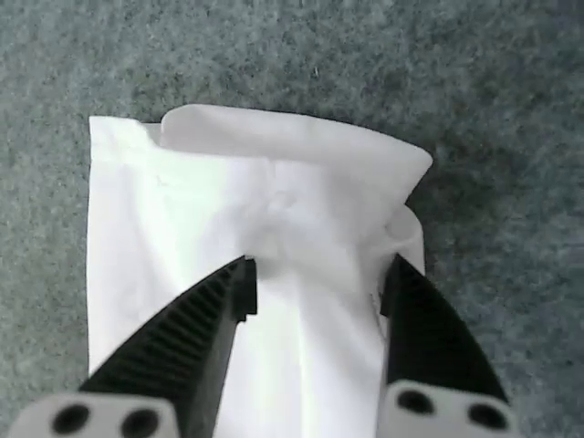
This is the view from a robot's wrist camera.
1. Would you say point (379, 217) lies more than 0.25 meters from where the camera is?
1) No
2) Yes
1) No
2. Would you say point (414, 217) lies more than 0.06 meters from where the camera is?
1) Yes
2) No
1) Yes
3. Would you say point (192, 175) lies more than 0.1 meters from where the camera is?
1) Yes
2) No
1) Yes
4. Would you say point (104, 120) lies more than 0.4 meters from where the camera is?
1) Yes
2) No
2) No
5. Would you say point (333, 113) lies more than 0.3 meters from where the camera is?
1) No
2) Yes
1) No
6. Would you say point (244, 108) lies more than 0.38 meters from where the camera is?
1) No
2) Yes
1) No
